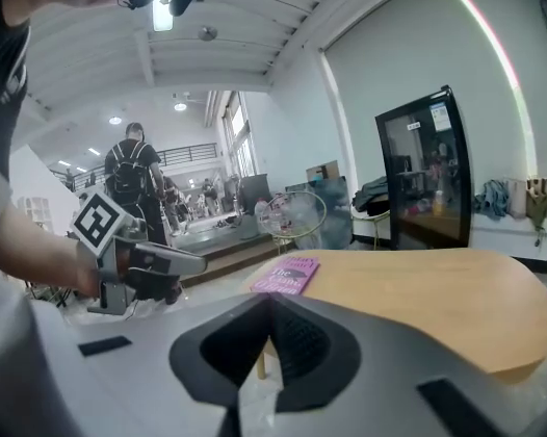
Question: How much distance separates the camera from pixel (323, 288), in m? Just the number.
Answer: 0.46

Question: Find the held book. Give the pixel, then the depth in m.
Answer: not in this picture

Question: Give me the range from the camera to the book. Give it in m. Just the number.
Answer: 0.53

